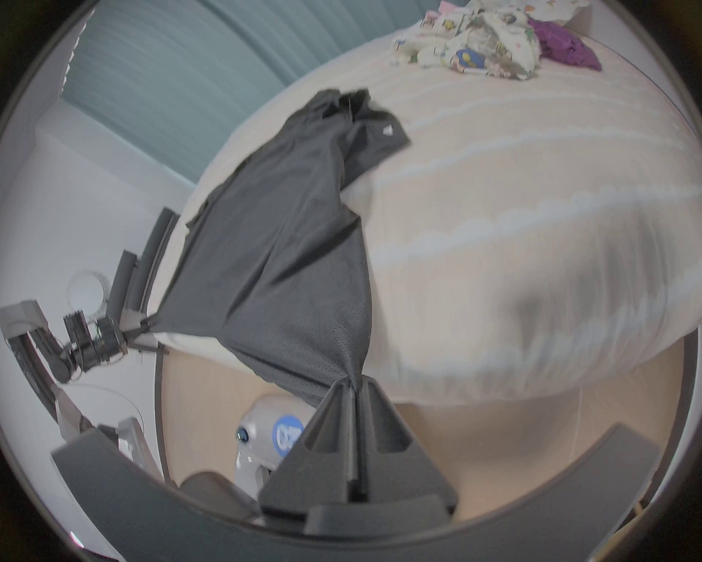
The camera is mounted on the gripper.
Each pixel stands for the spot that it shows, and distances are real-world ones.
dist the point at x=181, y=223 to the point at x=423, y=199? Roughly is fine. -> roughly 103 centimetres
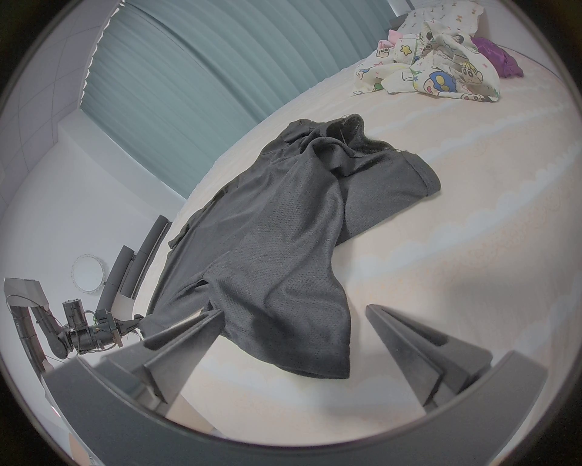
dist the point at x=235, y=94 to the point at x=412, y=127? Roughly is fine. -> roughly 166 centimetres
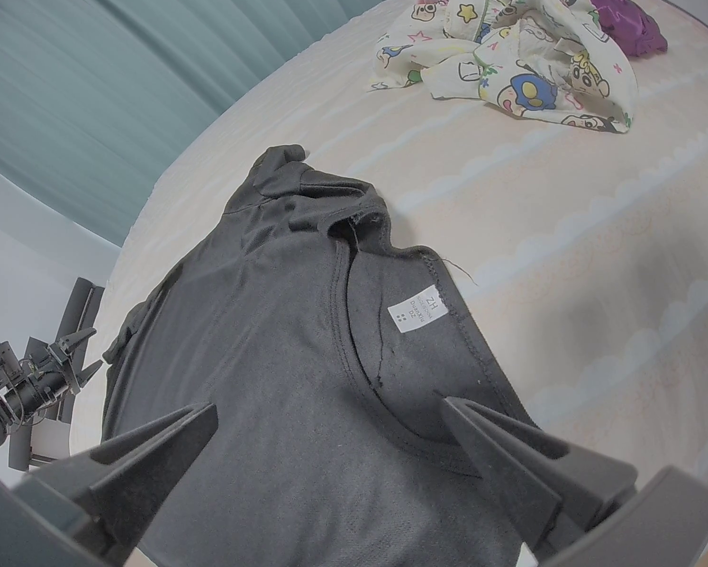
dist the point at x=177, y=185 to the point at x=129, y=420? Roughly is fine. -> roughly 71 centimetres
